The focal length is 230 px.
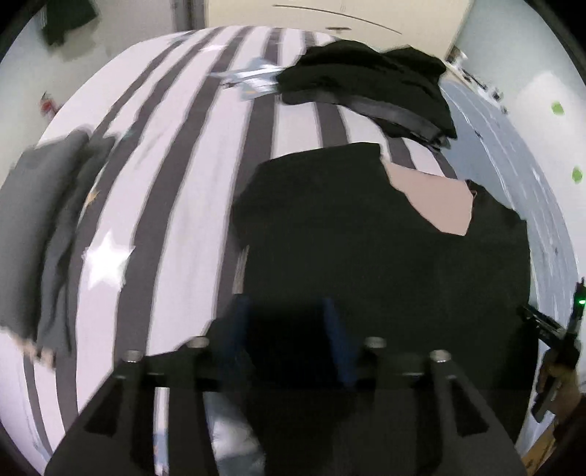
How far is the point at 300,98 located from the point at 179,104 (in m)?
0.198

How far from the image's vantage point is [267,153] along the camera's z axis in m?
0.256

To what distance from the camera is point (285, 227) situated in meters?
0.201

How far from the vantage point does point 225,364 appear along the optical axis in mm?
68

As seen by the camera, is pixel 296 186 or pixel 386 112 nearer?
pixel 296 186

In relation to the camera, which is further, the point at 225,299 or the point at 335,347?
the point at 225,299

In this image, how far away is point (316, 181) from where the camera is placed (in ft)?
0.753

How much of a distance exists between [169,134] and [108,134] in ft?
0.451

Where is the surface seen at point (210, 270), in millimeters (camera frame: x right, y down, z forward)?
(-70, 29, 192)

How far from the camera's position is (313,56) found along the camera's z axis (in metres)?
0.294

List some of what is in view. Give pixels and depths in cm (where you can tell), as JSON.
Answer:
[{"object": "grey-and-white striped sheet", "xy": [183, 165], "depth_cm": 23.7}, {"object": "grey garment", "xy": [37, 220]}, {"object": "black garment", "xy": [366, 249], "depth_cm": 19.6}]

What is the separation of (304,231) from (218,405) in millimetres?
172

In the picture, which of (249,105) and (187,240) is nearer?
(187,240)

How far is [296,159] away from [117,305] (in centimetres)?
24.2

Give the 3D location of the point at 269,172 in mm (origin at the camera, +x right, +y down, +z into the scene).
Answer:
(-20, -68, 227)

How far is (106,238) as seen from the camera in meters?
0.186

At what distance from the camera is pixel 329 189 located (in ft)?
0.747

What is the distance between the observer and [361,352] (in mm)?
73
